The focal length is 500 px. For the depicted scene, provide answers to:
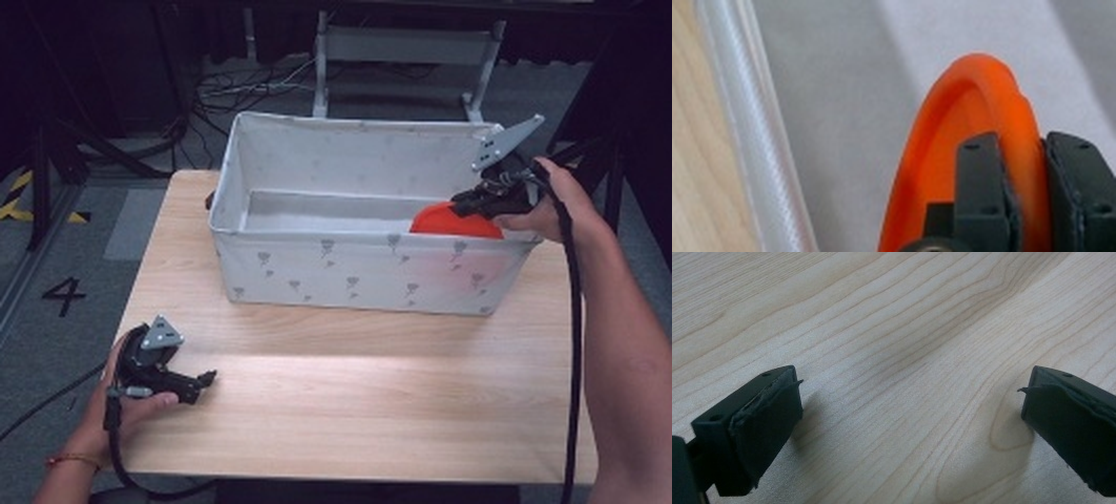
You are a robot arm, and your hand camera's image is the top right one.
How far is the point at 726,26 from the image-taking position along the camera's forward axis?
121 mm

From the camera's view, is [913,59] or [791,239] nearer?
[791,239]

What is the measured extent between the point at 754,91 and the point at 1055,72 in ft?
0.870

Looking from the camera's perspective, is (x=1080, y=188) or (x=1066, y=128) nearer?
(x=1080, y=188)

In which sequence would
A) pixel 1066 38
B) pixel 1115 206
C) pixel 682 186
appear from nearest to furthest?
1. pixel 1115 206
2. pixel 682 186
3. pixel 1066 38

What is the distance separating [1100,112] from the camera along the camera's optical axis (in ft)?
1.080

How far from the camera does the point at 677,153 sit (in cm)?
31.0

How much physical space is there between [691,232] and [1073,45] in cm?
26.8

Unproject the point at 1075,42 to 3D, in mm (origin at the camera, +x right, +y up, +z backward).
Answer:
(130, 60, -346)

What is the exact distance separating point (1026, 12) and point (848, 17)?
124mm

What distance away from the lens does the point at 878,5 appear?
1.145ft

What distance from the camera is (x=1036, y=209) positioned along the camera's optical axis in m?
0.089

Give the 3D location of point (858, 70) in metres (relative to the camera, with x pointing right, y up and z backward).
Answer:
(-0.021, 0.036, -0.333)

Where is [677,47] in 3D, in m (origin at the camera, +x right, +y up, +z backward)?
(-0.128, 0.048, -0.333)

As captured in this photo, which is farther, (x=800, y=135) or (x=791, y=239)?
(x=800, y=135)

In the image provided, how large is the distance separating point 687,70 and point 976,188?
28.0 centimetres

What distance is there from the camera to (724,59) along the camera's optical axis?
0.409 feet

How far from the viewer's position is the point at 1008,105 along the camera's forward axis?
123 millimetres

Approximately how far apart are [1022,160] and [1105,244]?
0.101 feet

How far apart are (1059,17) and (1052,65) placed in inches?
1.59

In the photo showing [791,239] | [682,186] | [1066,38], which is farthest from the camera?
[1066,38]

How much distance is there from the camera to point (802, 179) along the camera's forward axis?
0.309 m

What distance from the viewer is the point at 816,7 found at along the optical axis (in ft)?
1.138
